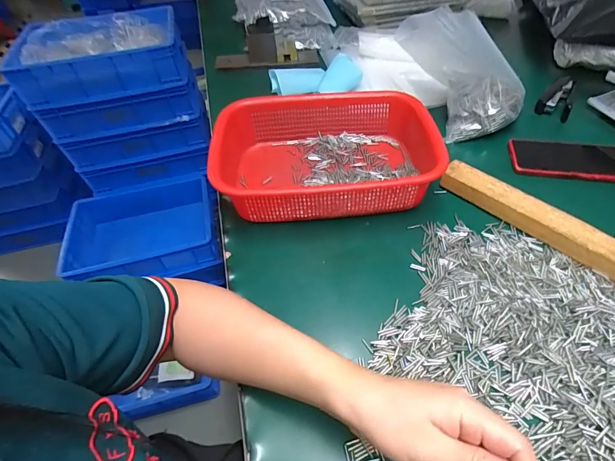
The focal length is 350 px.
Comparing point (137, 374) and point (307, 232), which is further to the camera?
point (307, 232)

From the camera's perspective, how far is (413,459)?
212 mm

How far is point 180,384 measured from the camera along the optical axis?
1050 millimetres

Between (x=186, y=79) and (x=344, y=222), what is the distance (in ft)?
2.69

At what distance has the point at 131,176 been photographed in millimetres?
1174

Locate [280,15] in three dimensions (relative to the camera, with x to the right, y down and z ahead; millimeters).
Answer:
(-56, -461, 767)

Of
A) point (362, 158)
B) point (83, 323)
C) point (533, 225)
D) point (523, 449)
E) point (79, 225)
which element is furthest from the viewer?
point (79, 225)

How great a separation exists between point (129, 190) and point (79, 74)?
375 millimetres

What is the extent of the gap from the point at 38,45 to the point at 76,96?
0.23 meters

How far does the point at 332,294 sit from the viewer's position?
39.2 cm

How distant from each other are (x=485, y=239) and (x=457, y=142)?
0.21 metres

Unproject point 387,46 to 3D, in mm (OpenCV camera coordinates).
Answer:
(164, -376, 712)

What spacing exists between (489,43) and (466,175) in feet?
0.60

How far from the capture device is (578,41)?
2.063ft

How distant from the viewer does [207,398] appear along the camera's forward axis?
103.6cm

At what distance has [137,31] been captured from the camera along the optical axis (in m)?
0.99

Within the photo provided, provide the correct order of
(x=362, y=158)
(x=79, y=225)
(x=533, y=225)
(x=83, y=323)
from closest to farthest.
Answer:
(x=83, y=323)
(x=533, y=225)
(x=362, y=158)
(x=79, y=225)

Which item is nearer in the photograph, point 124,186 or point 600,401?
point 600,401

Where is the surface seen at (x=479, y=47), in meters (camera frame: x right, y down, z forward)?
(0.237, -0.251, 0.468)

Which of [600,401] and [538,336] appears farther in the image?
[538,336]

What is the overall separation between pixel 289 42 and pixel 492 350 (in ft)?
2.17

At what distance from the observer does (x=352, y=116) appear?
1.770ft

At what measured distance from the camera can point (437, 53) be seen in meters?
0.59
